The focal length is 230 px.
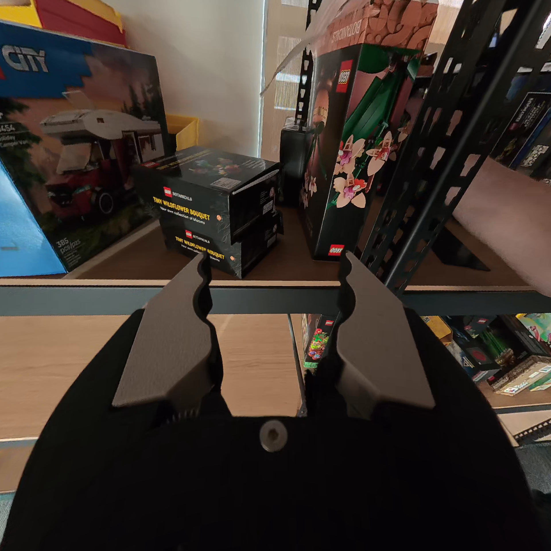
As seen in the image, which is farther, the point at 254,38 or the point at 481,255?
the point at 254,38

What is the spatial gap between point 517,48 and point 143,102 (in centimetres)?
41.6

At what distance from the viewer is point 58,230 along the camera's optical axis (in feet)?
0.858

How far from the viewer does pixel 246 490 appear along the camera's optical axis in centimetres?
4.2

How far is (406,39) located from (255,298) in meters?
0.303

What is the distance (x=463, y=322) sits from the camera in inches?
28.88

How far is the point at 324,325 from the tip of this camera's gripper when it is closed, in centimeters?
53.0

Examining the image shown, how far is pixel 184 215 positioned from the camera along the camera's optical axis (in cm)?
26.3

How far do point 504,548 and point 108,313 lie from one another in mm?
381

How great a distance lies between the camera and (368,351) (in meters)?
0.072

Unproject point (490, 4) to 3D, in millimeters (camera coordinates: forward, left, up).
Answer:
(159, -147, 186)

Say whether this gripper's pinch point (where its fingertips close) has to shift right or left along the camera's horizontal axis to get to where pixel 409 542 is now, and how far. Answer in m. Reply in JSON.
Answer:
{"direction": "right", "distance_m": 0.021}

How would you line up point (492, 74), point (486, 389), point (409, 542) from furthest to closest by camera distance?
point (486, 389) → point (492, 74) → point (409, 542)

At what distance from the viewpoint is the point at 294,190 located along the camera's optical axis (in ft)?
1.561

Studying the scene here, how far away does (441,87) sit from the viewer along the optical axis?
187mm

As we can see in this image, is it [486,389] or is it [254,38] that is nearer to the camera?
[254,38]

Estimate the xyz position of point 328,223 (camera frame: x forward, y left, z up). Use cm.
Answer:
(31.4, -7.2, 7.1)

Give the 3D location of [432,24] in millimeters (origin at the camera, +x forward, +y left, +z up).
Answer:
(200, -135, 217)

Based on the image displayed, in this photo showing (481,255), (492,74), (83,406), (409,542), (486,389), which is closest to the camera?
(409,542)

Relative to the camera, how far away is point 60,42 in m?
0.227

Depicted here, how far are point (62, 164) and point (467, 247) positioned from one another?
2.062ft

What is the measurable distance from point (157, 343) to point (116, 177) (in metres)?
0.343

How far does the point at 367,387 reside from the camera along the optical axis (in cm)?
6.2

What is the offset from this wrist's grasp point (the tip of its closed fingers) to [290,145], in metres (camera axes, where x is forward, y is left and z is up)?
(0.275, -0.027, 0.224)

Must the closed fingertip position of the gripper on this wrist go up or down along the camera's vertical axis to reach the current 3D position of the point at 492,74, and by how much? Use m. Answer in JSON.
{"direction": "up", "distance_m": 0.144}

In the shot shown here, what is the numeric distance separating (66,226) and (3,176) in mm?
68

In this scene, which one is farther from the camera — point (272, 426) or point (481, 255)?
point (481, 255)
